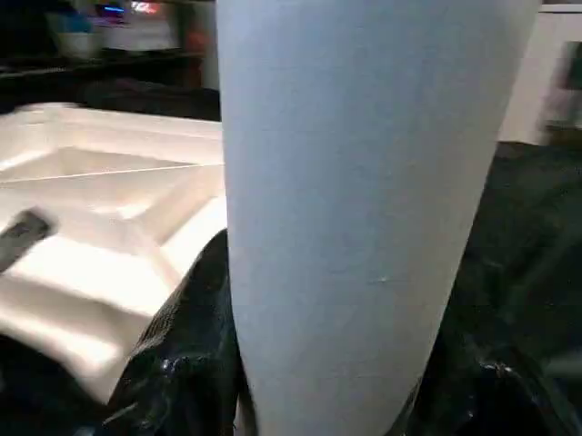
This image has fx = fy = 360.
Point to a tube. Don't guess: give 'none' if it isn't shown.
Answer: x=363, y=208
